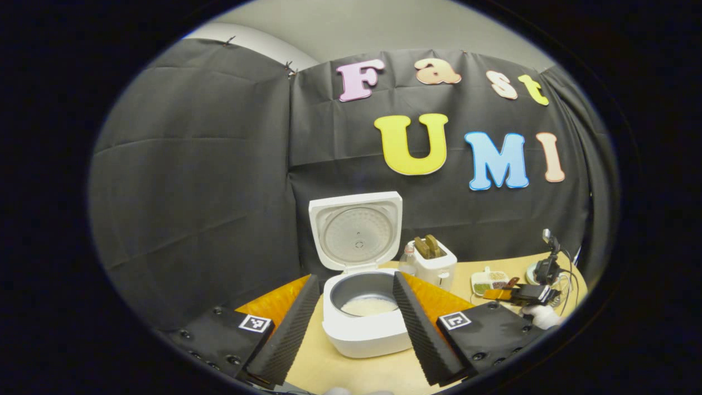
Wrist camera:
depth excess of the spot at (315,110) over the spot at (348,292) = 435 millimeters.
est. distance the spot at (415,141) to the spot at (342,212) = 571 millimeters.
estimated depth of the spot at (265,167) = 838 millimeters.
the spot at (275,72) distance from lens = 831 millimeters.
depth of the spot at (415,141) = 777 millimeters.
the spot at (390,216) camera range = 484 millimeters.
